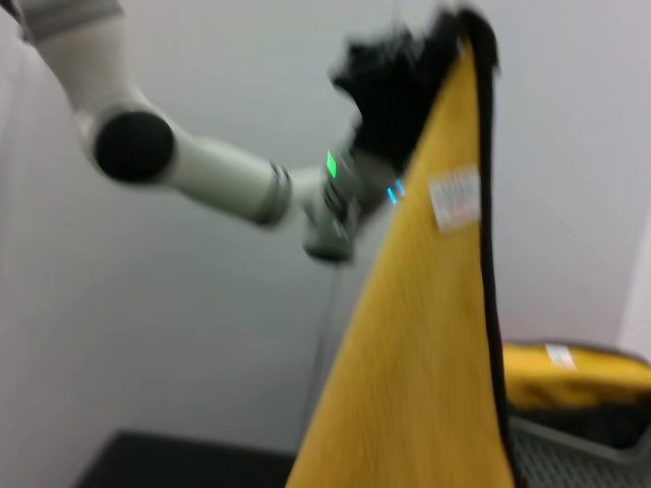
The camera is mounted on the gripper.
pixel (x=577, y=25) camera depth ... 76.8cm
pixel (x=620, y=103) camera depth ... 78.6cm
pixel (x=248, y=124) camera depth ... 72.5cm
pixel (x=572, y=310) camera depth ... 80.1cm
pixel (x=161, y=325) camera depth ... 72.2cm
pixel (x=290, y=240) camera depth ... 74.1cm
